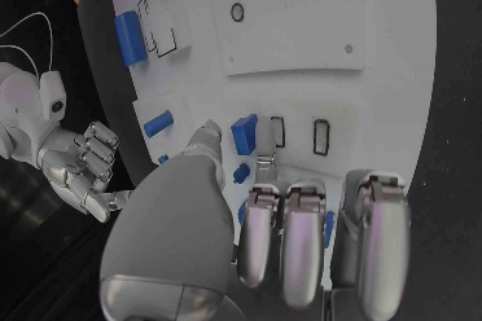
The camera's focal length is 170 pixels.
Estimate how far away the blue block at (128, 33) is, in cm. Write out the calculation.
Real size ≈ 5.9 cm
Opposite edges: (124, 13), (136, 63)
Apparent size = √((136 - 124)² + (63 - 13)²) = 51 px
Depth = focal length × real size / apparent size = 170 × 5.9 / 51 = 19.7 cm
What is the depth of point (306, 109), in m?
0.118
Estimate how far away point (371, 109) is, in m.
0.094
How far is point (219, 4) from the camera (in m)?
0.120
